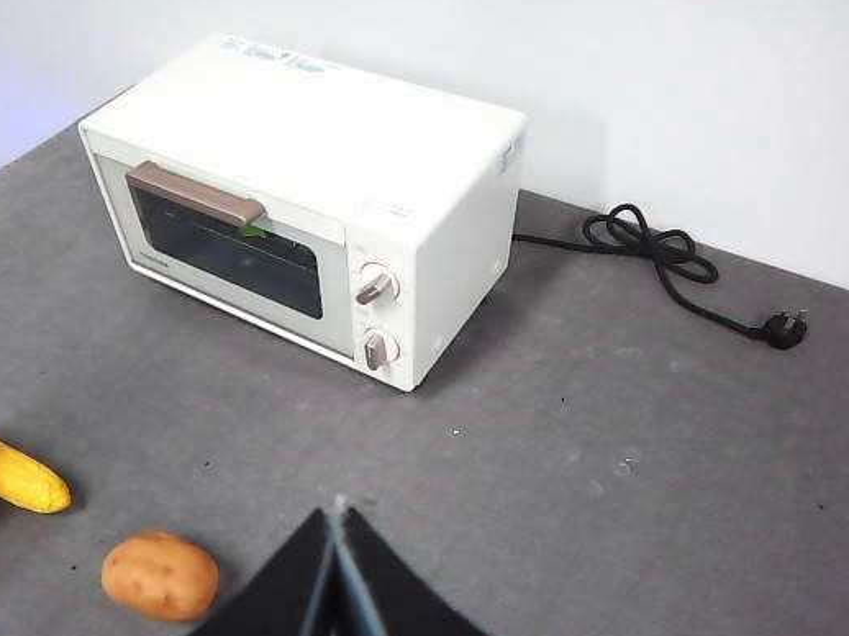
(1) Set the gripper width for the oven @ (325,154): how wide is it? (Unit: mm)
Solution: It measures about 264 mm.
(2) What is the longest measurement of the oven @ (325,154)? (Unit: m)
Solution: close to 0.426 m
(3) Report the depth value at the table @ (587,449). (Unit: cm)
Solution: Approximately 66.3 cm.
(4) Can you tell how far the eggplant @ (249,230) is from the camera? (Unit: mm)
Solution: It's about 649 mm away.
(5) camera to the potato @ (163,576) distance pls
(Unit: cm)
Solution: Approximately 54.7 cm.
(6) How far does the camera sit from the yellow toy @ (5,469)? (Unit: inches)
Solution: Roughly 25.0 in.
